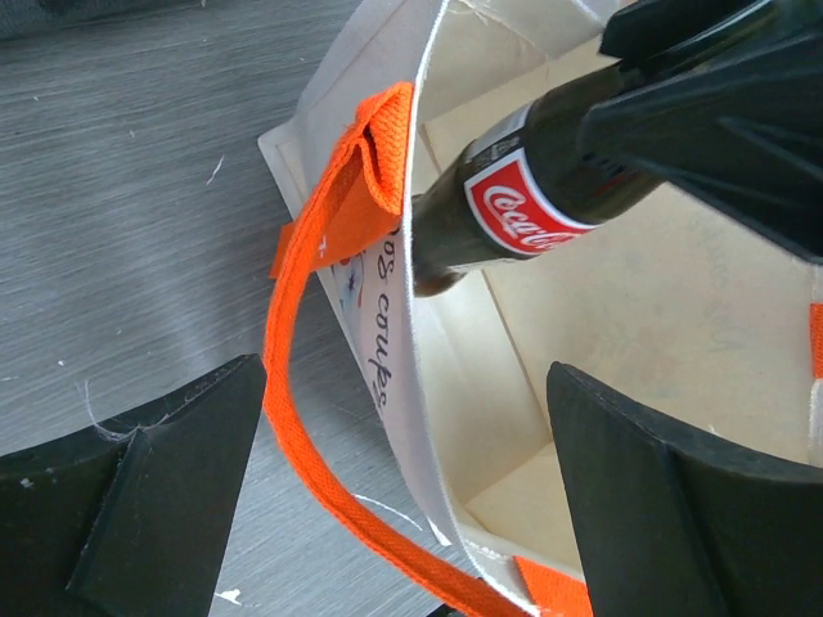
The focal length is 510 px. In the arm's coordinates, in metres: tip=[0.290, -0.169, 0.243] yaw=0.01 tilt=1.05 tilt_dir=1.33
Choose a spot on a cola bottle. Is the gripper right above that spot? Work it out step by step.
Cola bottle: pixel (521, 192)
Spot straight below the gripper: (394, 368)
Offset right in the picture ≈ 0.051 m
Offset up in the picture ≈ 0.065 m
Picture right, in the arm's axes = (cos(yaw), sin(yaw)) = (cos(0.01), sin(0.01)) = (1.000, 0.010)
Picture up, in the arm's axes = (-sin(yaw), cos(yaw)) = (-0.010, 1.000)
Move = offset right × picture right + offset up × picture up = 0.051 × (1.000, 0.010) + 0.065 × (-0.010, 1.000) = (0.050, 0.066) m
New position = tip + move = (0.290, -0.169) + (0.050, 0.066) = (0.340, -0.103) m
Length of the move = √(0.050² + 0.066²) = 0.083 m
Lined up (within 0.02 m)? 0.083 ≥ 0.02, so no
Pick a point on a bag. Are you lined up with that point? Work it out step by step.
Bag: pixel (670, 302)
Spot straight below the gripper: (394, 368)
Offset right in the picture ≈ 0.213 m
Offset up in the picture ≈ 0.042 m
Picture right, in the arm's axes = (cos(yaw), sin(yaw)) = (cos(0.01), sin(0.01)) = (1.000, 0.010)
Picture up, in the arm's axes = (-sin(yaw), cos(yaw)) = (-0.010, 1.000)
Move = offset right × picture right + offset up × picture up = 0.213 × (1.000, 0.010) + 0.042 × (-0.010, 1.000) = (0.213, 0.044) m
New position = tip + move = (0.290, -0.169) + (0.213, 0.044) = (0.503, -0.125) m
Length of the move = √(0.213² + 0.044²) = 0.217 m
Lined up (within 0.02 m)? 0.217 ≥ 0.02, so no
